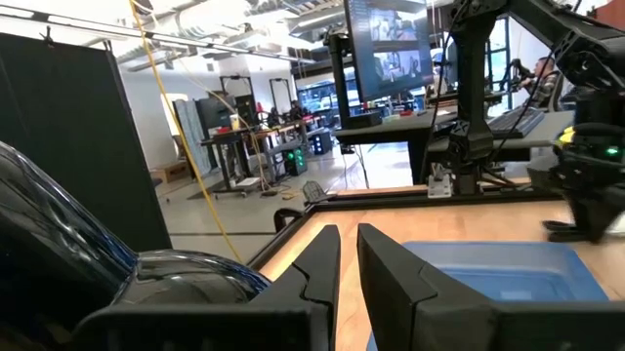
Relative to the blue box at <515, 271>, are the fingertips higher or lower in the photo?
higher
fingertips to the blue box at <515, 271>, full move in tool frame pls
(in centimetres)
right 25.3 centimetres; down 20.0 centimetres; forward 25.1 centimetres
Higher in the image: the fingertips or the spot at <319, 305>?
the fingertips
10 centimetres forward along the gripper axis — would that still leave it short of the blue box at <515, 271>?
yes
